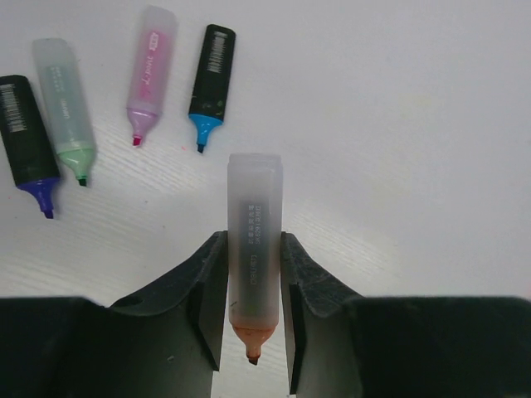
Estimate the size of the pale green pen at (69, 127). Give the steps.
Actual span ~ 10.7 cm
Edges: (51, 38), (82, 185)
Apparent span = sqrt((82 - 51)**2 + (185 - 38)**2) = 150 px
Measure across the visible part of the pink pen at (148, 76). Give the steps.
Actual span ~ 2.4 cm
Edges: (133, 73), (166, 80)
Apparent span = sqrt((166 - 133)**2 + (80 - 73)**2) = 34 px
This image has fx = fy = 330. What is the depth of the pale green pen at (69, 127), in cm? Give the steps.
Depth = focal length * actual span / apparent span = 330 * 10.7 / 150 = 23.5 cm
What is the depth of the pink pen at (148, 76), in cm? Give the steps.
Depth = focal length * actual span / apparent span = 330 * 2.4 / 34 = 23.3 cm
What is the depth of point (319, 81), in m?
0.279
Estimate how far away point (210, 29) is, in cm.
24.9
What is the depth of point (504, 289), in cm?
32.9
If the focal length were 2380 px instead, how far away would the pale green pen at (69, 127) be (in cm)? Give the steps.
Depth = focal length * actual span / apparent span = 2380 * 10.7 / 150 = 169.8 cm
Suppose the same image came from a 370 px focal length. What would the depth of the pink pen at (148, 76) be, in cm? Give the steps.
Depth = focal length * actual span / apparent span = 370 * 2.4 / 34 = 26.1 cm
